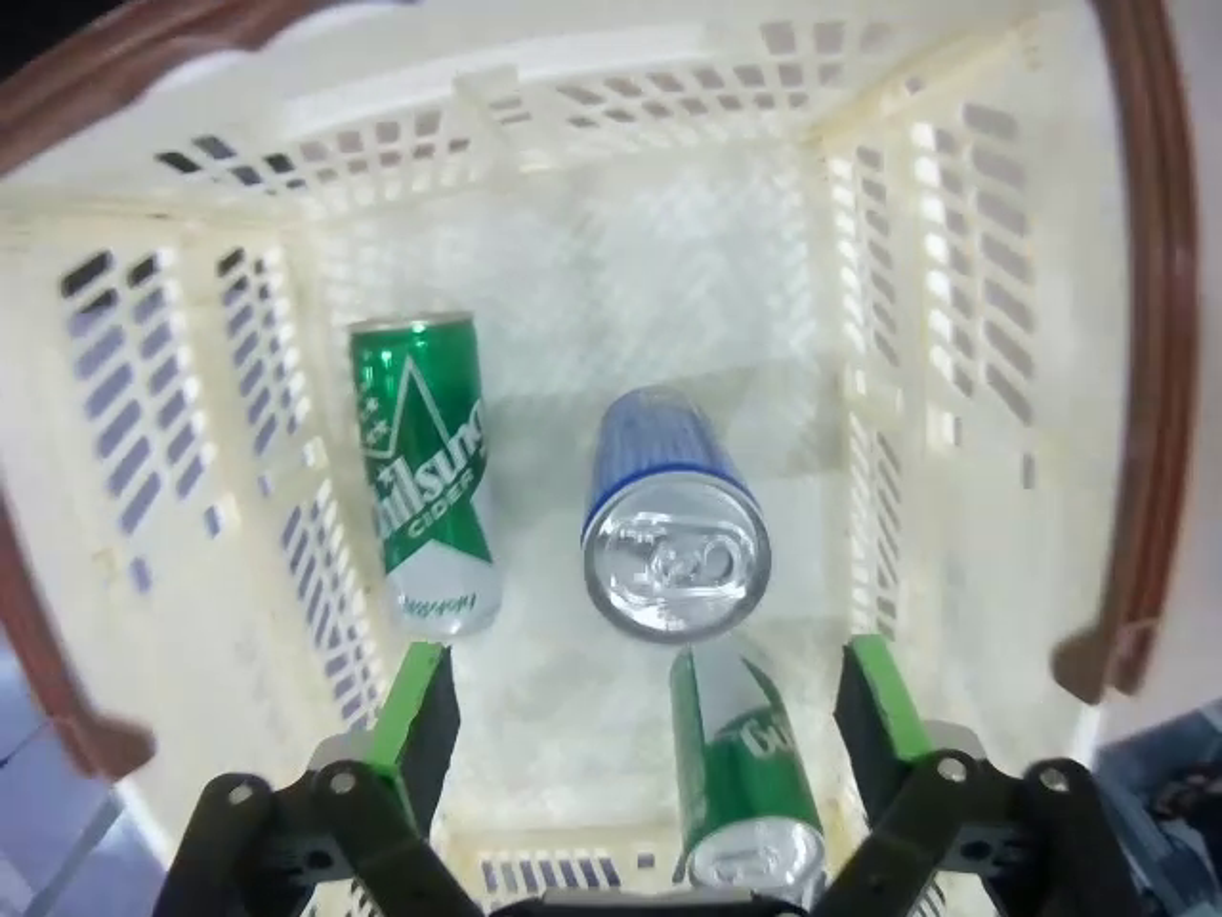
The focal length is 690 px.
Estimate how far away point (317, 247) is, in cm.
27.7
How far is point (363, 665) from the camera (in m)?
0.302
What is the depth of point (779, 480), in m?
0.310
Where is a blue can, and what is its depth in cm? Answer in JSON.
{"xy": [673, 511], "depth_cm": 18.0}
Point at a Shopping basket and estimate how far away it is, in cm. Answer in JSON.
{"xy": [191, 381], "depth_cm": 19.7}
